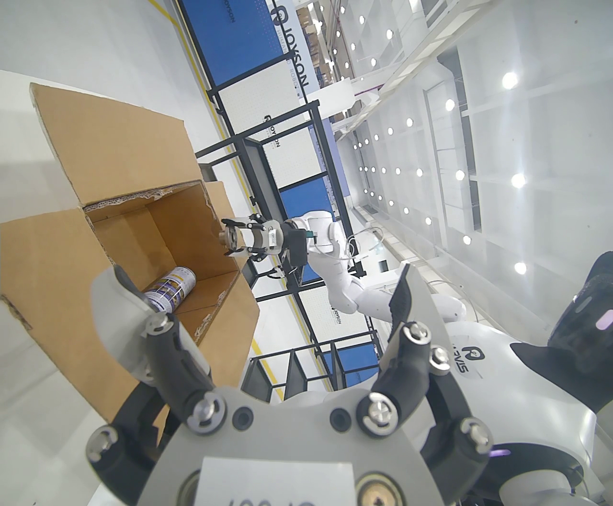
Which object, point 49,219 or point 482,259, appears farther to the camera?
point 482,259

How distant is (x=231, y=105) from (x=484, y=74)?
4.04 meters

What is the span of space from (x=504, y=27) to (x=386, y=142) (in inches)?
123.66

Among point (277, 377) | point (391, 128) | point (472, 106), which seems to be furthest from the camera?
point (391, 128)

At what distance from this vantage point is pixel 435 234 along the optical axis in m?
5.56

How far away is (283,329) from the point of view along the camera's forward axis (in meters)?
3.11

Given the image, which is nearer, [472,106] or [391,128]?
[472,106]

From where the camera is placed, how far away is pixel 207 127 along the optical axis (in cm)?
252.1

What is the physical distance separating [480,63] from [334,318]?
4728mm

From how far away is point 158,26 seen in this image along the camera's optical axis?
2.04m

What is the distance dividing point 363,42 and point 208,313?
6.51 meters

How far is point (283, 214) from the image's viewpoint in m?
1.36

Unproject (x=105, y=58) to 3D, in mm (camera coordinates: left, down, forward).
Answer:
(1194, -1262, 1315)

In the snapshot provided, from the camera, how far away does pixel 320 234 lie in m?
0.55

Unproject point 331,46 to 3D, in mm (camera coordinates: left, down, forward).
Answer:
(-840, -4616, 4780)

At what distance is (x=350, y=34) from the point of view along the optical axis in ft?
15.17

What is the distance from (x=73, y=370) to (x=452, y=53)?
591.5 cm

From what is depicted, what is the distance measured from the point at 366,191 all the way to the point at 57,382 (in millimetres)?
7039

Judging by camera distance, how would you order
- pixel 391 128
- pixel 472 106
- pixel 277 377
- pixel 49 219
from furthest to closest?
pixel 391 128 → pixel 472 106 → pixel 277 377 → pixel 49 219

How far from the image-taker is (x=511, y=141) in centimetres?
342.5

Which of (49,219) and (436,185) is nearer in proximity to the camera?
(49,219)

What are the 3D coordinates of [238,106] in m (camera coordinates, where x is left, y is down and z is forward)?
(0.679, -1.874, 2.793)

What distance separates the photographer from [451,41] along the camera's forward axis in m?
3.51
